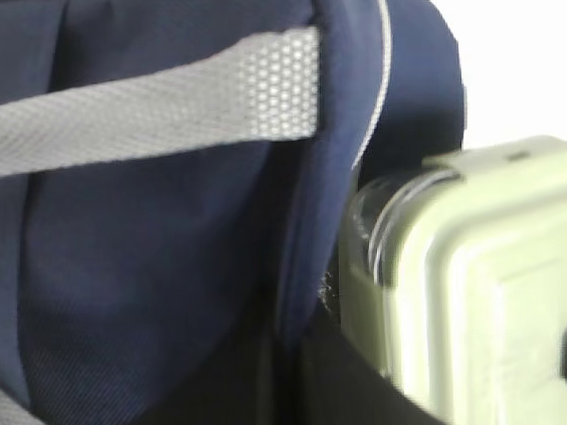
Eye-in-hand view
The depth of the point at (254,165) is 11 cm.
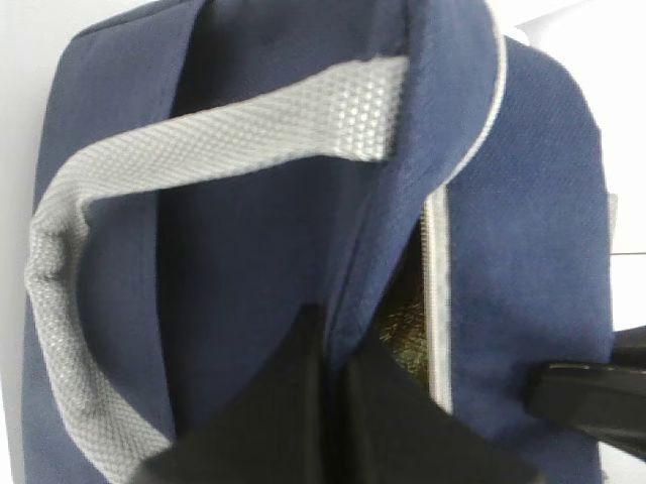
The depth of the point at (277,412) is 7 cm.
